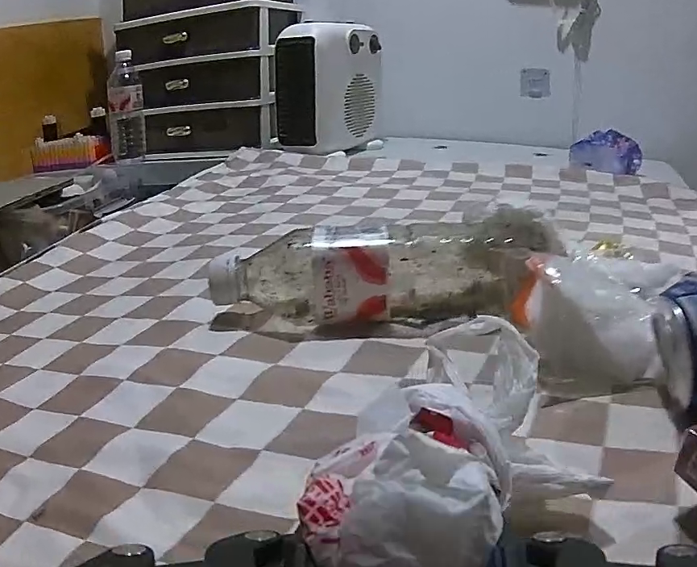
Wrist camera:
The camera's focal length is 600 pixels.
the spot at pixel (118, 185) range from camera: 1017 mm
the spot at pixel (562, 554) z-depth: 90 mm
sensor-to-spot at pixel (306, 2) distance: 1196 mm
